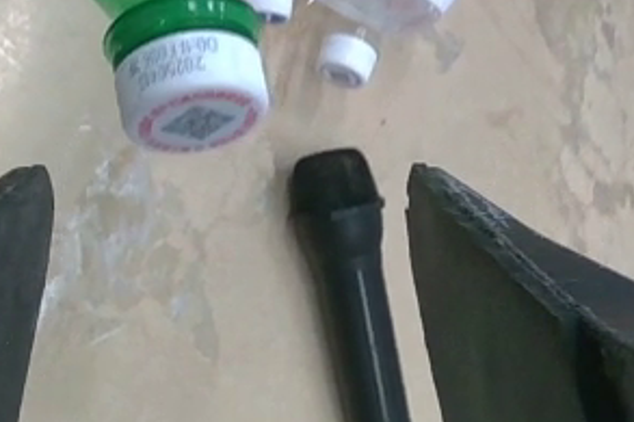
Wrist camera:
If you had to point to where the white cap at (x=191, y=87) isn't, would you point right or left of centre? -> right
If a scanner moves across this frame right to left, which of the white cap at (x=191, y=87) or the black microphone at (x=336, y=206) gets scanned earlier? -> the black microphone
